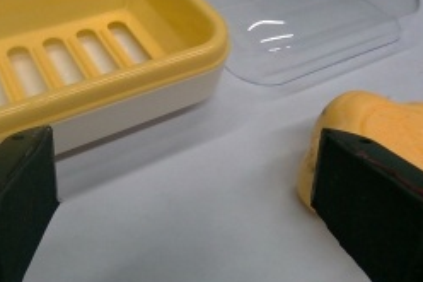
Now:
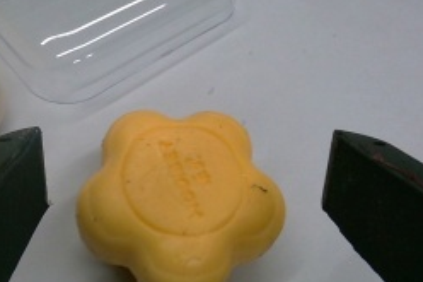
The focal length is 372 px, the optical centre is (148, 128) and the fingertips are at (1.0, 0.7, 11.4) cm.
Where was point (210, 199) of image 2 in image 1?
out of view
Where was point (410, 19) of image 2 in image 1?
out of view
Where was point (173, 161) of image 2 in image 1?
[405, 133]
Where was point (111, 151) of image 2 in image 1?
[343, 117]
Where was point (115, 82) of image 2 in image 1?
[302, 75]
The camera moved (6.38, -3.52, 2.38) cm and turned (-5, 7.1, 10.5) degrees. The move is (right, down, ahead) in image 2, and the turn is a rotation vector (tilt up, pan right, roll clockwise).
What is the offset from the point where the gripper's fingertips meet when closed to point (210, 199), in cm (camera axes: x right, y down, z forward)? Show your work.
Same point in image 1: out of view, so can't triangulate
Depth by eye ≈ 10.8 cm
Right of the camera = (x - centre x) × depth / focal length = (210 - 148) × 10.8 / 372 = 1.8 cm
Down from the camera = (y - centre y) × depth / focal length = (199 - 128) × 10.8 / 372 = 2.1 cm
Offset = (right, down, depth) - fingertips = (1.8, 2.1, 10.8) - (1.0, 0.7, 11.4) = (0.8, 1.4, -0.6) cm
Would the fingertips close on that exact spot? maybe
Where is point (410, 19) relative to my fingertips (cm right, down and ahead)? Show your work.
Same point in image 1: out of view, so can't triangulate
Depth by eye ≈ 21.8 cm
Right of the camera ≈ 15.5 cm
Down from the camera ≈ -6.5 cm
Offset = (right, down, depth) - fingertips = (15.5, -6.5, 21.8) - (1.0, 0.7, 11.4) = (14.5, -7.2, 10.4) cm
Would the fingertips close on that exact spot? no
